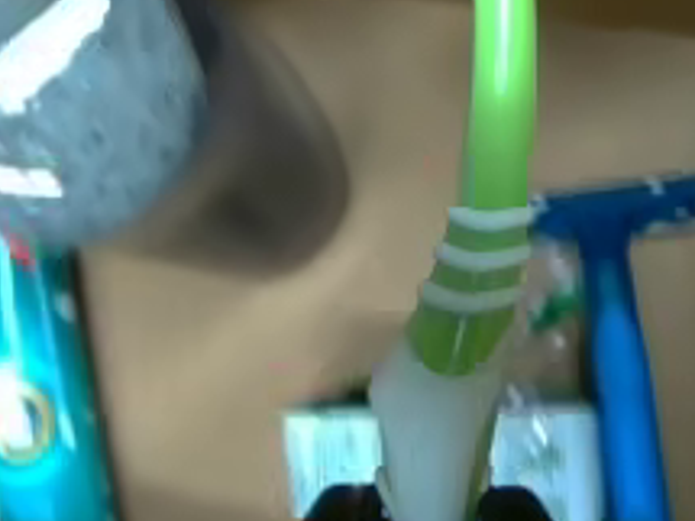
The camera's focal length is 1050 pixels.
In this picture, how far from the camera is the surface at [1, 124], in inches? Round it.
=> Maybe 5 inches.
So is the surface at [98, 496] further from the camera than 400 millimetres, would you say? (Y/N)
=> N
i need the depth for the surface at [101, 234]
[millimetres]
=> Somewhere near 140 millimetres.
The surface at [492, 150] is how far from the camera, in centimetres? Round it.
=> Looks like 9 centimetres.
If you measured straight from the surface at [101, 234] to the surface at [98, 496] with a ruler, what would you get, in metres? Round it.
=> 0.10 metres
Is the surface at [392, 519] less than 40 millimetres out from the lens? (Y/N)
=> N
